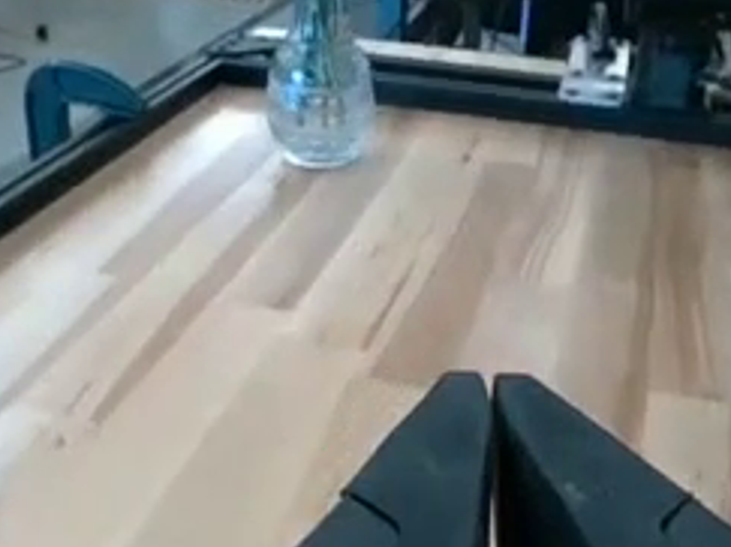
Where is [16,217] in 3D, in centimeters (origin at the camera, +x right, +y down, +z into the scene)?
(-20.5, -3.3, 58.2)

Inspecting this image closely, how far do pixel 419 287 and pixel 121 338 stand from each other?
15.7cm

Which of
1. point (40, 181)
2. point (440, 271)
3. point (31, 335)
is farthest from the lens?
point (40, 181)

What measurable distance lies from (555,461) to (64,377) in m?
0.396

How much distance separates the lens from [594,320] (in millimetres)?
497

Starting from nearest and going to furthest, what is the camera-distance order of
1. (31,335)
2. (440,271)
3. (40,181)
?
1. (31,335)
2. (440,271)
3. (40,181)

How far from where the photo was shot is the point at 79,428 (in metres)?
0.414

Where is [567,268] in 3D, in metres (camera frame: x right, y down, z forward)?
(0.114, -0.003, 0.546)

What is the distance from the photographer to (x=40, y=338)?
1.556ft

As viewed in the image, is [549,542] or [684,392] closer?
[549,542]

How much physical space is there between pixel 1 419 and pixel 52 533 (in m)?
0.079

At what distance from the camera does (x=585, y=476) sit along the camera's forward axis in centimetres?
7.9

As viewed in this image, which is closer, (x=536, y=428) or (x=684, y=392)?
(x=536, y=428)

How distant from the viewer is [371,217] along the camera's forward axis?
598 mm

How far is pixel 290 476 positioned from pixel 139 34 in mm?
3968

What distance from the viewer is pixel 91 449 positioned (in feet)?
1.318

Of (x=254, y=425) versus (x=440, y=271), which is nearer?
(x=254, y=425)

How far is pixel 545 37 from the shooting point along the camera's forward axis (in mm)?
1591

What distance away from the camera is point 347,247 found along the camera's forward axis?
564 millimetres

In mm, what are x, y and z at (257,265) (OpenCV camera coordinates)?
(-59, -4, 543)

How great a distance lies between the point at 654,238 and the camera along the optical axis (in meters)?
0.579

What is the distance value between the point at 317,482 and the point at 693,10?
0.476m

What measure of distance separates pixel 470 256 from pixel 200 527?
0.249 metres
